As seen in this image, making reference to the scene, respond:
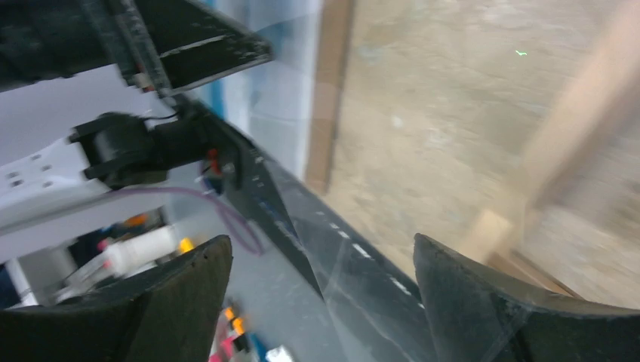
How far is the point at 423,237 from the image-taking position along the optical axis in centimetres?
21.9

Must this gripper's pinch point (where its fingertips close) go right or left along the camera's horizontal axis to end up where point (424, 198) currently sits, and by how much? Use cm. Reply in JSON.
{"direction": "right", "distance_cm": 6.7}

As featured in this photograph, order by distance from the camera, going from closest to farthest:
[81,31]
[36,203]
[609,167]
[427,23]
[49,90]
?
[609,167] → [427,23] → [81,31] → [36,203] → [49,90]

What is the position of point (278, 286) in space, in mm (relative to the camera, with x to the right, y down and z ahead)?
(-66, 141, 458)

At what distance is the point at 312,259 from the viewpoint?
359 mm

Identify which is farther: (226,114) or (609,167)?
(226,114)

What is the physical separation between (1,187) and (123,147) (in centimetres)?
11.8

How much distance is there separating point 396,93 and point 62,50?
21.0cm

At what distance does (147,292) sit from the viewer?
0.079 m

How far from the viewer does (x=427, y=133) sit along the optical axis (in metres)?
0.197

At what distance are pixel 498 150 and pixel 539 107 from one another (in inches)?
1.10

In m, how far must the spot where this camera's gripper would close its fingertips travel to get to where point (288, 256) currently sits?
0.264

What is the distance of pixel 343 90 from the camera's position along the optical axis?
238 mm

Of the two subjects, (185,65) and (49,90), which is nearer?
(185,65)

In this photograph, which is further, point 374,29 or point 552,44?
point 374,29

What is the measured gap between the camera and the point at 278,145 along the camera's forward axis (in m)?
0.327

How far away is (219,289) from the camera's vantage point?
12.9 centimetres

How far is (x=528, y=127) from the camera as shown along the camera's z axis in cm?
15.4

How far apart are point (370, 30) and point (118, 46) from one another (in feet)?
0.513

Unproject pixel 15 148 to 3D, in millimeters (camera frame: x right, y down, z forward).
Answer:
(-556, -66, 579)

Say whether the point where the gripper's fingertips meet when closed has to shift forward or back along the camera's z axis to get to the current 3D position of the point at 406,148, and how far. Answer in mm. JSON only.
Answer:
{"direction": "forward", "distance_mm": 64}

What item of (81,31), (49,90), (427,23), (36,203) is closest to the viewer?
(427,23)

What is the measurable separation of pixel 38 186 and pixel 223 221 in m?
0.249

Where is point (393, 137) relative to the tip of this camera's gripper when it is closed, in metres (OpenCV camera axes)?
(0.047, -0.058, 0.070)

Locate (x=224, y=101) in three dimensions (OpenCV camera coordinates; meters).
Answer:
(-0.119, -0.099, 0.383)

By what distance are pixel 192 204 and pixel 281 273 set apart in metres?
0.320

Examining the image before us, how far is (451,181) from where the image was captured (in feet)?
0.643
